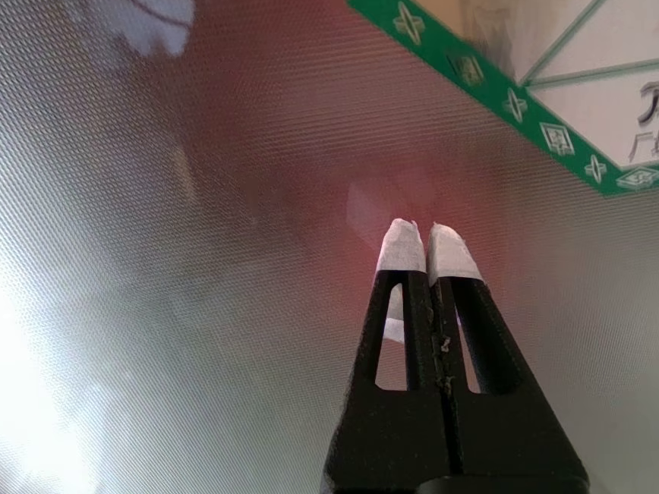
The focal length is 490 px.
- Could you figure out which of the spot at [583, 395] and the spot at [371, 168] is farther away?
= spot at [583, 395]
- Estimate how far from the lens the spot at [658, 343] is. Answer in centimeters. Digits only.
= 28.2
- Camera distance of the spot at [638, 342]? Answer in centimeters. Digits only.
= 28.1
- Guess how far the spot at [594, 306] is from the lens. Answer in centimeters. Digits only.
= 27.1
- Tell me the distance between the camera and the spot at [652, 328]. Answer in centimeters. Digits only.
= 27.6
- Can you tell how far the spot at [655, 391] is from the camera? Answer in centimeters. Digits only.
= 29.6
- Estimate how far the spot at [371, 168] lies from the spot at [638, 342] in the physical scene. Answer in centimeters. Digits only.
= 20.5
